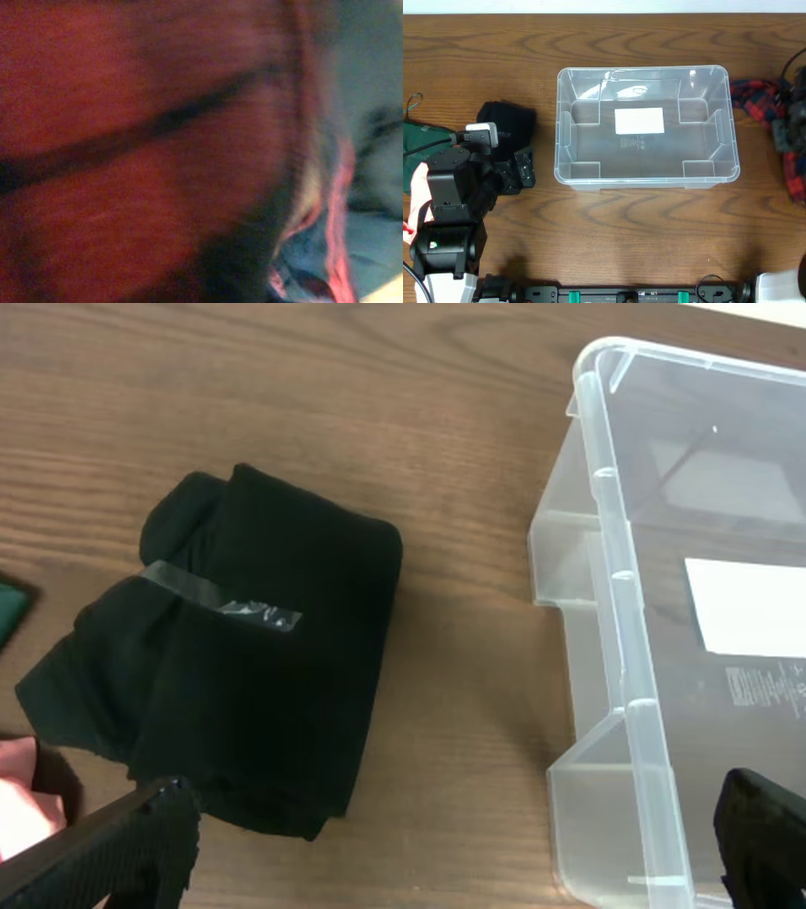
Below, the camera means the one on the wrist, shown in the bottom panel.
Camera view: the black folded cloth at pixel x=243, y=665 left or right of the gripper?
Left
if the hand moves 0.08 metres straight ahead, does it still fall short of the black folded cloth at pixel x=243, y=665
(yes/no)
Yes
